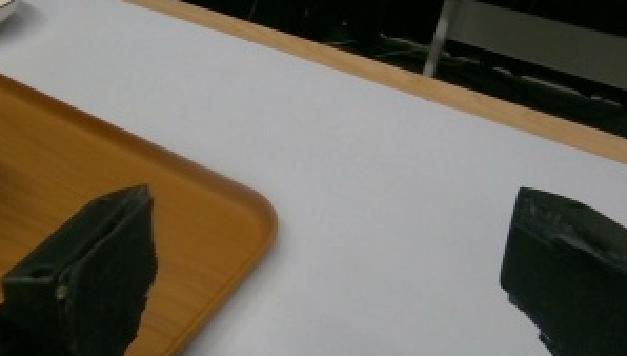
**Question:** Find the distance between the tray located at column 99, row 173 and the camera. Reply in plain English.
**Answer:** 281 millimeters or so.

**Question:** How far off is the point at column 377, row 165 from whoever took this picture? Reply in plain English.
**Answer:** 338 millimeters.

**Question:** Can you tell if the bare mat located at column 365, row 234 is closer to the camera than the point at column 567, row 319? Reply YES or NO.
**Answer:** NO

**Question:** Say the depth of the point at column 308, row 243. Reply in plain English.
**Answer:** The camera is 265 millimeters from the point at column 308, row 243.

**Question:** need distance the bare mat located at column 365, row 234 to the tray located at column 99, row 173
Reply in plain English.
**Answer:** Approximately 170 millimeters.

